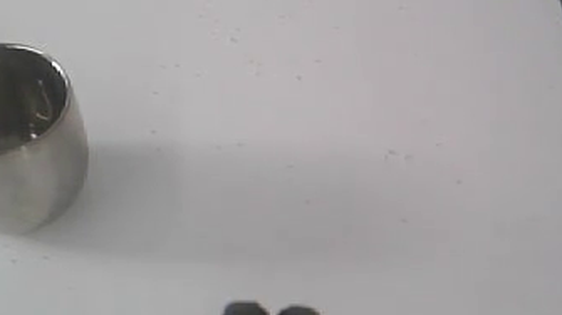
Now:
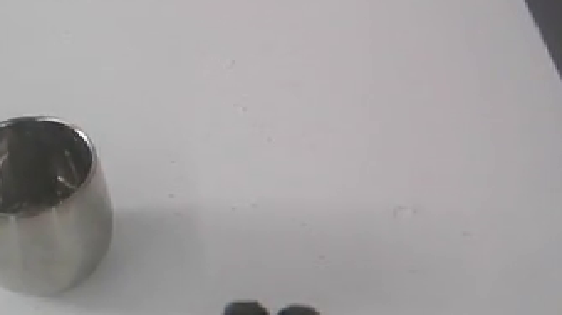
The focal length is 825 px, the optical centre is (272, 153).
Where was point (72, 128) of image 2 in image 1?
[46, 58]
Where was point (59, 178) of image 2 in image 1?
[31, 108]
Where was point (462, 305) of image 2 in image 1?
[452, 258]
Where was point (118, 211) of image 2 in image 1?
[94, 147]
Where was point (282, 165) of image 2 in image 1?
[270, 101]
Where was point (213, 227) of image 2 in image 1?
[195, 165]
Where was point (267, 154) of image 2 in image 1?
[254, 89]
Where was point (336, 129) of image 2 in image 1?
[328, 65]
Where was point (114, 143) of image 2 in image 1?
[92, 70]
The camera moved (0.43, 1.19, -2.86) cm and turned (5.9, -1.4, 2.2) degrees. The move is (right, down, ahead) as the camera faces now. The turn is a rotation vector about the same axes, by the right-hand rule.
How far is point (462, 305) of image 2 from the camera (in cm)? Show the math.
Same point in image 1: (452, 258)
Lens distortion: small
With the camera's turn undone = (452, 258) rotated by (-5.9, 1.4, -2.2) degrees = (482, 339)
Parallax in y = 339 - 305 = 34 px
Pixels from centre = 339 - 153 = 186 px
Depth = (focal length * move down - pixels from centre * move ahead) / parallax = (825 * 1.19 - 186 * (-2.86)) / 34 = (981.75 - (-531.96)) / 34 = 1513.71 / 34 = 44.5 cm
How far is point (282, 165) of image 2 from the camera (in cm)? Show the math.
Same point in image 1: (270, 101)
Lens distortion: small
With the camera's turn undone = (270, 101) rotated by (-5.9, 1.4, -2.2) degrees = (290, 186)
Parallax in y = 186 - 165 = 21 px
Pixels from centre = 186 - 153 = 33 px
Depth = (focal length * move down - pixels from centre * move ahead) / parallax = (825 * 1.19 - 33 * (-2.86)) / 21 = (981.75 - (-94.38)) / 21 = 1076.13 / 21 = 51.2 cm
